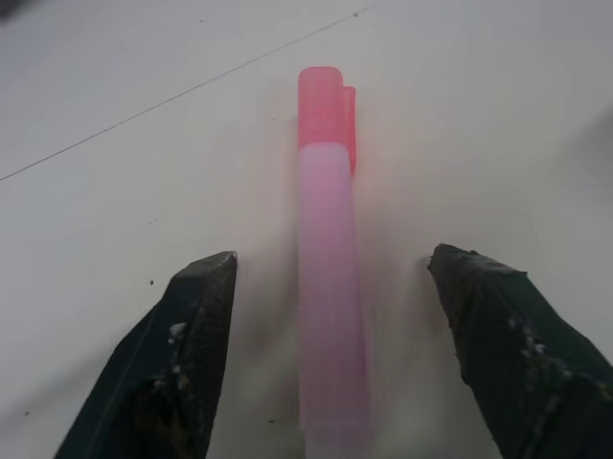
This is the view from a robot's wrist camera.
- Pixel x=349, y=441 is it farther from camera than pixel x=246, y=282? Format: JSON
- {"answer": false}
- Which object has the greater depth, pixel x=401, y=367 or pixel x=412, y=209? Format: JSON
- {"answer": "pixel x=412, y=209"}
- From this vantage point, how far off is pixel x=451, y=184? Answer in mm. Format: JSON
- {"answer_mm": 127}
- How far is pixel x=345, y=87 from where the picture was taken? Answer in mm. Format: JSON
- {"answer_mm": 152}
- What's the depth of pixel x=390, y=362 in this frame? Answer in mm. Format: JSON
- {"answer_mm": 100}
- What is the Euclidean distance between pixel x=451, y=184 and pixel x=390, y=362? Answer in mm. Format: JSON
- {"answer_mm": 64}
